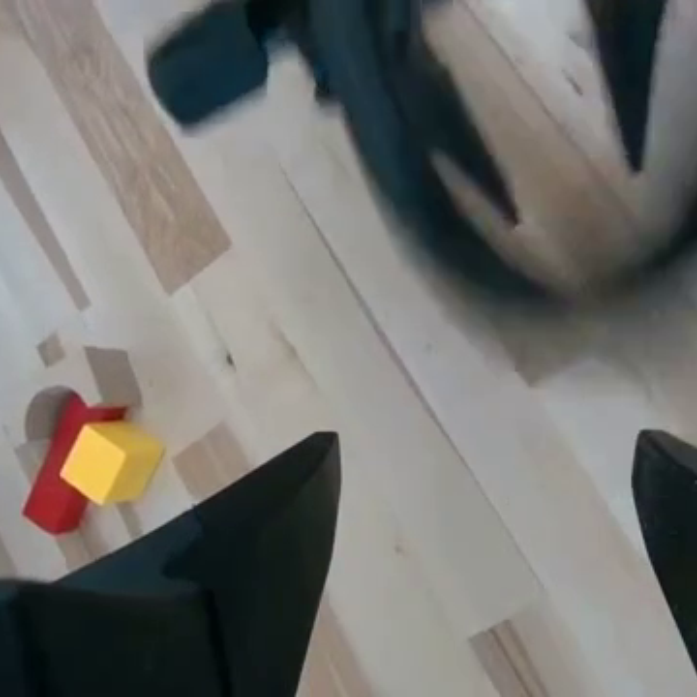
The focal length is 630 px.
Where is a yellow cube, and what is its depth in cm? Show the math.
Pixel: (115, 457)
Opposite edges: (93, 501), (131, 424)
Span in pixels = sqrt((131 - 93)^2 + (501 - 424)^2) = 86 px
Real span: about 4.1 cm
Distance from the camera = focal length * real span / span in pixels = 630 * 4.1 / 86 = 30.0 cm
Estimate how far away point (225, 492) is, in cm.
8.1
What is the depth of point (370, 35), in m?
0.160
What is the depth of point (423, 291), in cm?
30.0
